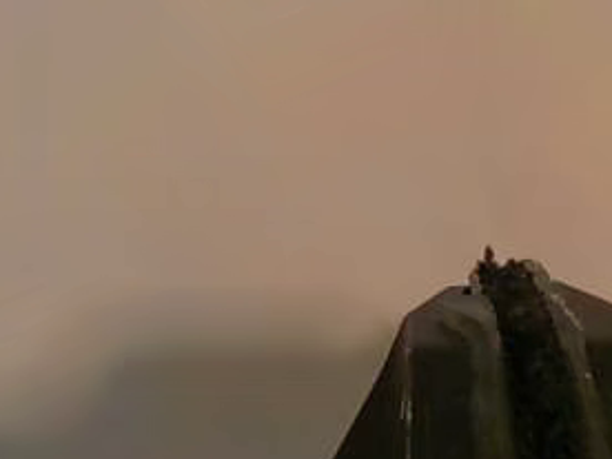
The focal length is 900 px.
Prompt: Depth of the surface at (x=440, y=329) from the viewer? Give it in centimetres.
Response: 7.9 cm

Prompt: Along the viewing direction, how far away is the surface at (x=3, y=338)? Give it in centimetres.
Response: 14.2 cm

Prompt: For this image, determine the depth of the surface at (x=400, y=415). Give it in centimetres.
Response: 7.0 cm

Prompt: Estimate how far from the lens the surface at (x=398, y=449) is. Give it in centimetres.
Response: 6.7 cm

